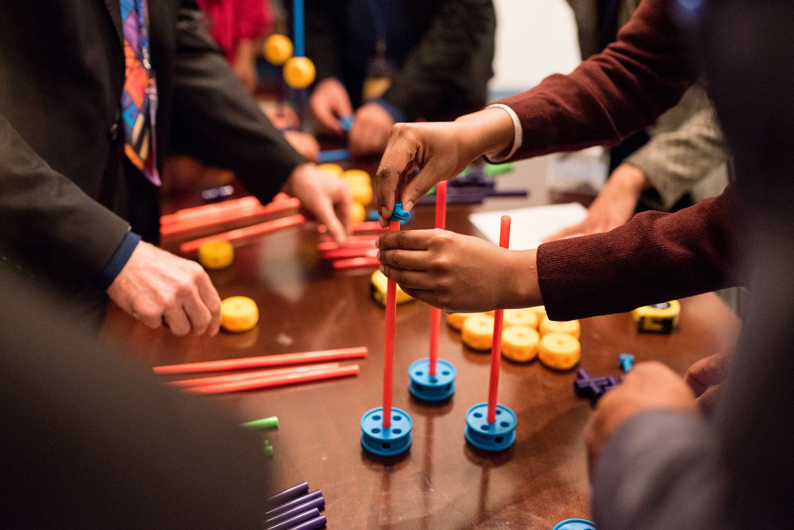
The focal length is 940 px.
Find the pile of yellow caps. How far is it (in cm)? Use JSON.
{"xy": [523, 336], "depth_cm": 99.7}
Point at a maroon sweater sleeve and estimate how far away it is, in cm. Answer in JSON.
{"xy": [641, 262], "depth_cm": 79.7}
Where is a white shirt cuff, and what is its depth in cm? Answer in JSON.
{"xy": [515, 135], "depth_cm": 94.8}
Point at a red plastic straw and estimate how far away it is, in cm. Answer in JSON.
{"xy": [264, 362], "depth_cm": 96.9}
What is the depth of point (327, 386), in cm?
94.8
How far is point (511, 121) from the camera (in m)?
0.944
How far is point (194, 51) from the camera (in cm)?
125.0
